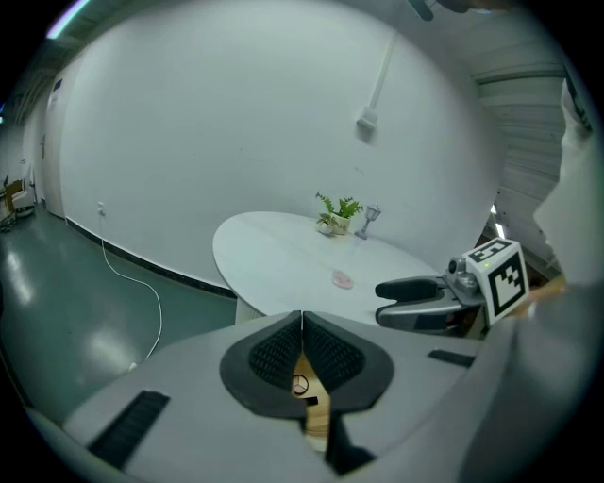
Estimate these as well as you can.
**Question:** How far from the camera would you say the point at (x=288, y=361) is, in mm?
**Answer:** Depth: 78 mm.

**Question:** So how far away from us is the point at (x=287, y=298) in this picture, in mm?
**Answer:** It's about 216 mm away.

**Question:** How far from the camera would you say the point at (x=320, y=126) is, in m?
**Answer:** Its depth is about 0.570 m.

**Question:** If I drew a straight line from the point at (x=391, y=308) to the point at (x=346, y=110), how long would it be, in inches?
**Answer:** About 32.7 in apart.

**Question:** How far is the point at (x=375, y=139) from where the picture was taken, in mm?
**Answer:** Maybe 607 mm.

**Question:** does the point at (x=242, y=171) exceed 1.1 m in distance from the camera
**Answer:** No.

